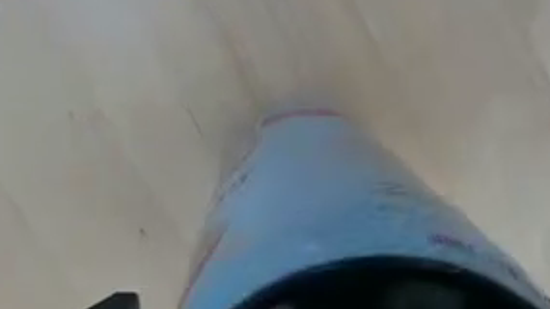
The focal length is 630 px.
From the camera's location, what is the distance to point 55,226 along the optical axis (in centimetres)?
22.1

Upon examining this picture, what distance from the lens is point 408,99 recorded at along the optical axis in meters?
0.213

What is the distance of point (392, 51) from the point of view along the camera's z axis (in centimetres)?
21.1

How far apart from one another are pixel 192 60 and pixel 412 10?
7.4 centimetres

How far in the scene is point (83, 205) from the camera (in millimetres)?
219

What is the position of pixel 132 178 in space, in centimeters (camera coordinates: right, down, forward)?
(-5.0, 0.9, 21.8)

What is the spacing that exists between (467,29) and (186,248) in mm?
121

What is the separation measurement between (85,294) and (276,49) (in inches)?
4.43

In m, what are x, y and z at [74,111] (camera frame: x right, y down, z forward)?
(-0.069, -0.015, 0.213)

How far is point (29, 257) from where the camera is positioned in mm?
223

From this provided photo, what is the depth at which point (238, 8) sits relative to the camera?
0.681 feet

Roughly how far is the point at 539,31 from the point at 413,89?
1.73 inches

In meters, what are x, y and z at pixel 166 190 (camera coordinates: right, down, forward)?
(-0.038, 0.013, 0.219)

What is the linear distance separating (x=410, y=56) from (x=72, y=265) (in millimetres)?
139

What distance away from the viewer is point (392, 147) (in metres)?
0.216

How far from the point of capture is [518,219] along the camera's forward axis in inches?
8.73

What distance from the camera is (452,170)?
21.8 centimetres

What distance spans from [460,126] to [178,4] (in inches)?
4.03
